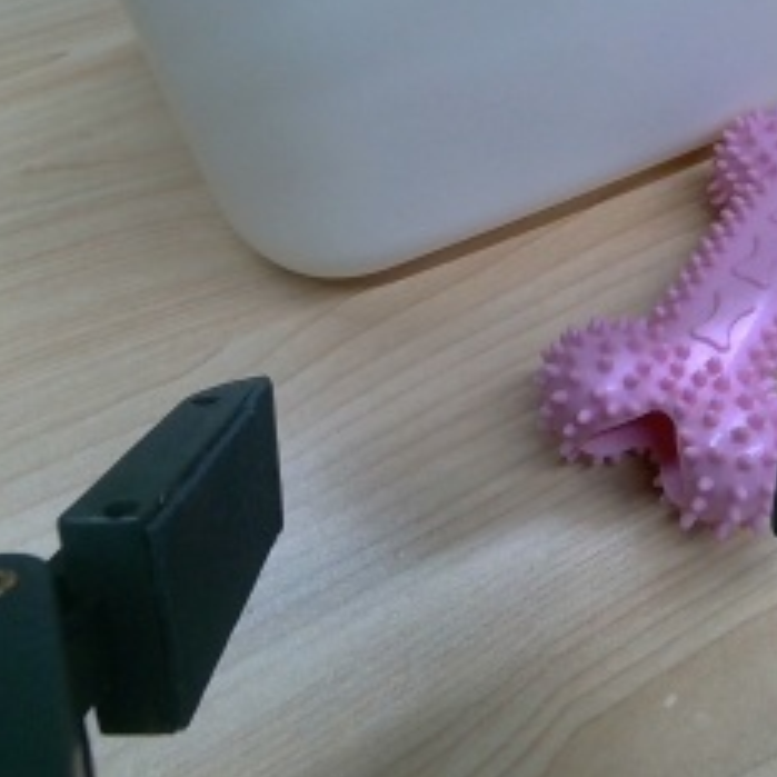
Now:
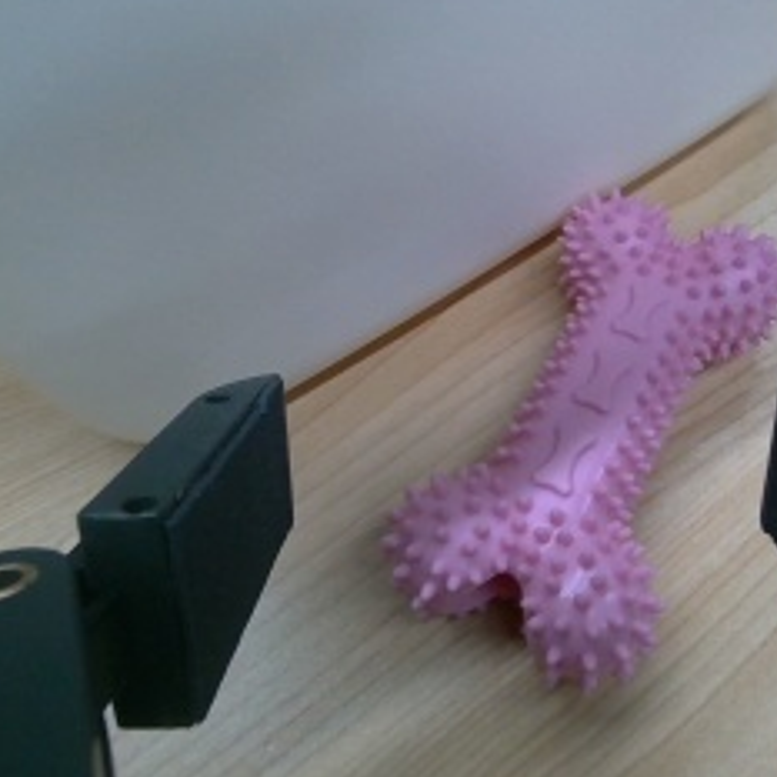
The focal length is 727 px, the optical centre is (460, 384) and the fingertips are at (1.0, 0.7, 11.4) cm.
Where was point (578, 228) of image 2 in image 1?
[739, 135]
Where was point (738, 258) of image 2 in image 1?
out of view
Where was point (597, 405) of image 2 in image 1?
[756, 279]
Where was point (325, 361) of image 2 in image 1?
[480, 226]
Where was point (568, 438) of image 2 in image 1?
[727, 303]
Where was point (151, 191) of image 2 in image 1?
out of view
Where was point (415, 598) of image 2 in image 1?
[568, 425]
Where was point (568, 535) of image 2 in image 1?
[726, 381]
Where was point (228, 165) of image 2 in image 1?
out of view
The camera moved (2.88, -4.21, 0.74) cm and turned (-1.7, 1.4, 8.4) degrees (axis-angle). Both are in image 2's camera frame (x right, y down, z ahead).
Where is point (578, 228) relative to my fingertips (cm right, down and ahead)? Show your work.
Match in image 1: (739, 135)
Lens distortion: small
Corrected for the turn = (739, 135) rotated by (1.7, -1.4, -8.4) degrees = (681, 76)
Disparity in y = 76 - 228 = -152 px
Pixels from centre = 76 - 384 = -308 px
Depth = (focal length · move down - pixels from centre · move ahead) / disparity = (727 · (-4.21) - (-308) · 0.74) / (-152) = (-3060.67 - (-227.92)) / (-152) = -2832.75 / (-152) = 18.6 cm
Right of the camera = (x - centre x) · depth / focal length = (578 - 460) · 18.6 / 727 = 3.0 cm
Down from the camera = (y - centre y) · depth / focal length = (228 - 384) · 18.6 / 727 = -4.0 cm
Offset = (right, down, depth) - fingertips = (3.0, -4.0, 18.6) - (1.0, 0.7, 11.4) = (2.0, -4.7, 7.2) cm
Between the fingers? no
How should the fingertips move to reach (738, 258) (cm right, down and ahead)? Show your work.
Match in image 1: out of view, so can't triangulate
Depth by eye ≈ 17.0 cm
Right of the camera = (x - centre x) · depth / focal length = (738 - 460) · 17.0 / 727 = 6.5 cm
Down from the camera = (y - centre y) · depth / focal length = (258 - 384) · 17.0 / 727 = -2.9 cm
Offset = (right, down, depth) - fingertips = (6.5, -2.9, 17.0) - (1.0, 0.7, 11.4) = (5.5, -3.6, 5.6) cm
Between the fingers? no
